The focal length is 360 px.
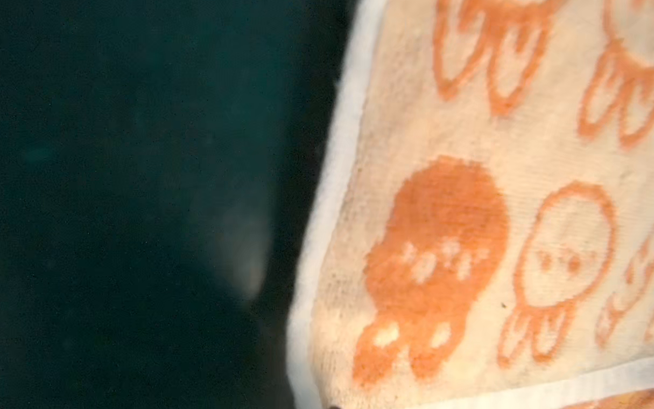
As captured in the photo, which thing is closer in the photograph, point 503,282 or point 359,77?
point 359,77

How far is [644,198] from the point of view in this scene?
0.138 meters

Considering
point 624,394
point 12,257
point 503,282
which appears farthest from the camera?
point 624,394

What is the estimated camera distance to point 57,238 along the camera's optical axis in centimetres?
6.5

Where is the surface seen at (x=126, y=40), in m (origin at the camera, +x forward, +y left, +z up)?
(0.060, 0.034, 0.026)

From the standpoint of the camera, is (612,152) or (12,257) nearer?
(12,257)

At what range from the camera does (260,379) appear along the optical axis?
0.316 feet

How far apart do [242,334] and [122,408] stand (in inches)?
1.17

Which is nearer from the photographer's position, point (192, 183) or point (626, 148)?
point (192, 183)

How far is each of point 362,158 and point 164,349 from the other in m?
0.061

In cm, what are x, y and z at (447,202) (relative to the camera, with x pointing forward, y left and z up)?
(9.8, -3.2, 0.0)

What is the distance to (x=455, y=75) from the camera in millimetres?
86

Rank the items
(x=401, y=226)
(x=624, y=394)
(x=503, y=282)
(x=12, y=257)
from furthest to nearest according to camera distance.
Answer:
(x=624, y=394)
(x=503, y=282)
(x=401, y=226)
(x=12, y=257)

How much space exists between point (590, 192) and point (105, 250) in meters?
0.141

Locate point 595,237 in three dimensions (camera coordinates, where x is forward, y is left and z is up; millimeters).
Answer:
(132, -95, -11)

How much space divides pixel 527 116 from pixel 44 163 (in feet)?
0.361

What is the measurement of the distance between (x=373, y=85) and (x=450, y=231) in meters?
0.046

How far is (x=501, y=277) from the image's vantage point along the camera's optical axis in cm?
11.7

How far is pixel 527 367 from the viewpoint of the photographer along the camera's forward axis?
0.142m

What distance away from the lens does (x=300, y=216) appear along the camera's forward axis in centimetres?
8.7

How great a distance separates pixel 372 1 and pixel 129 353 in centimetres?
8.7

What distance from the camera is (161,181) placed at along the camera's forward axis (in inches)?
2.75

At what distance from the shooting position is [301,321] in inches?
3.50
